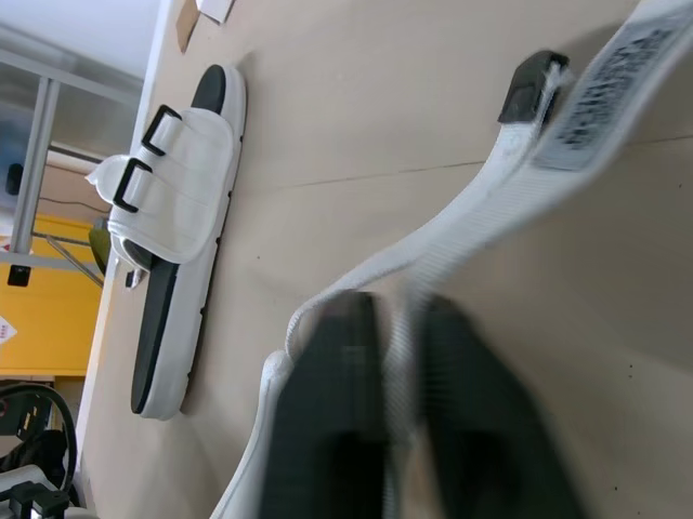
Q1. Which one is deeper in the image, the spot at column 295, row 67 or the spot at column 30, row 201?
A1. The spot at column 30, row 201

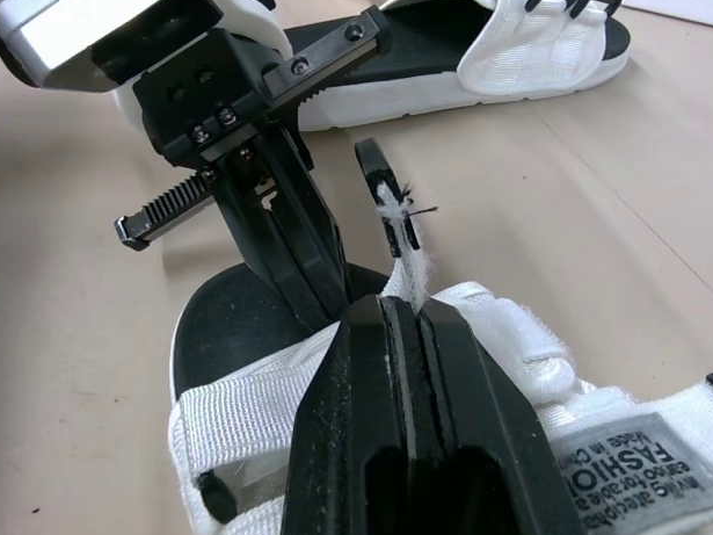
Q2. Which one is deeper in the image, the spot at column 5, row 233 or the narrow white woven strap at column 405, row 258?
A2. The spot at column 5, row 233

